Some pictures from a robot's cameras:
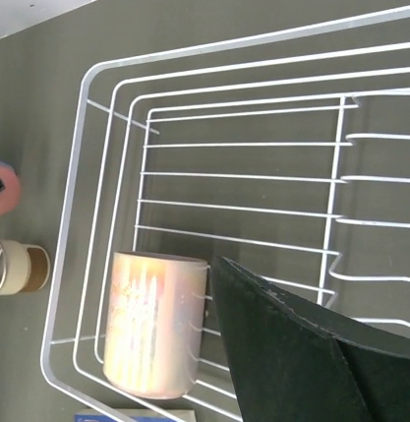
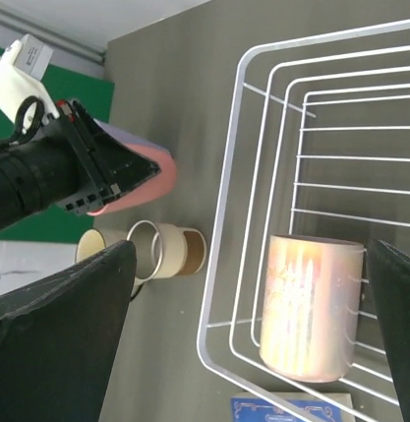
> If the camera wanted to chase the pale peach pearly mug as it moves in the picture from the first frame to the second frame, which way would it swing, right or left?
right
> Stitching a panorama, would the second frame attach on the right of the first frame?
no
